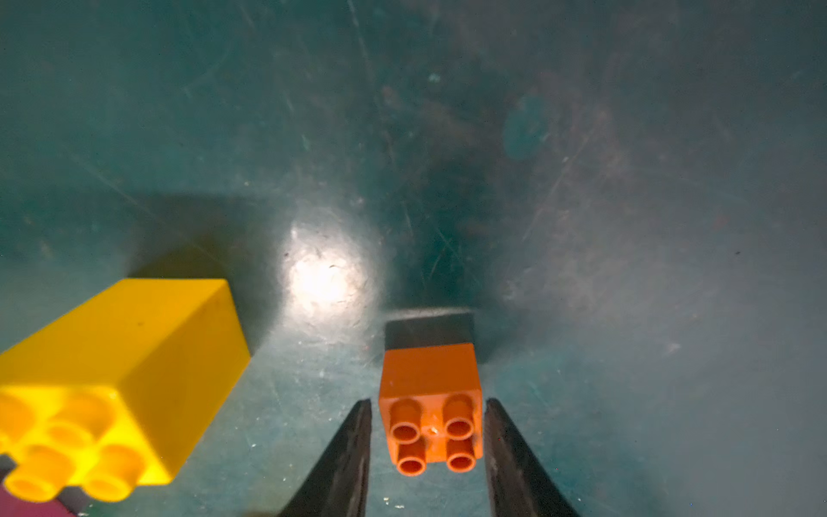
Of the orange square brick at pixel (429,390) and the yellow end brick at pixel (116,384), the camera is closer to the yellow end brick.
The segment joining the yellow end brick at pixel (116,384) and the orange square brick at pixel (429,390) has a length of 0.07 m.
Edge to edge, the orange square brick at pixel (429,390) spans 0.03 m.
